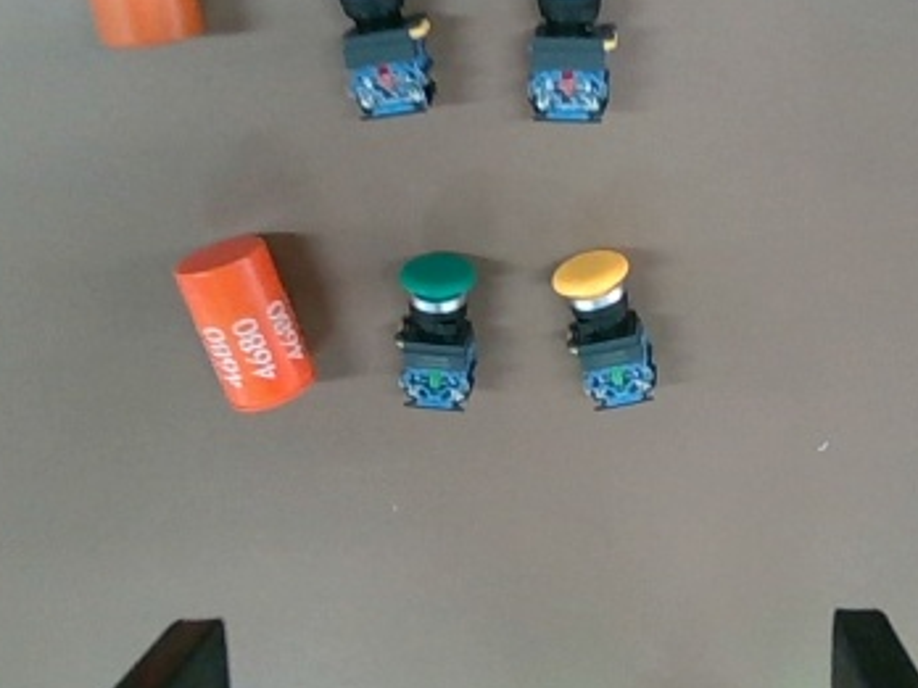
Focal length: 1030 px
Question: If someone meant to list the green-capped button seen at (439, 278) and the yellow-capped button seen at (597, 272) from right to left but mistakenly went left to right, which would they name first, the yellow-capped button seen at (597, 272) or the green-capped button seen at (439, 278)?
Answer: the green-capped button

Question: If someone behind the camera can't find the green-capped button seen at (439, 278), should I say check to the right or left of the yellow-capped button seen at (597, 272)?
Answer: left

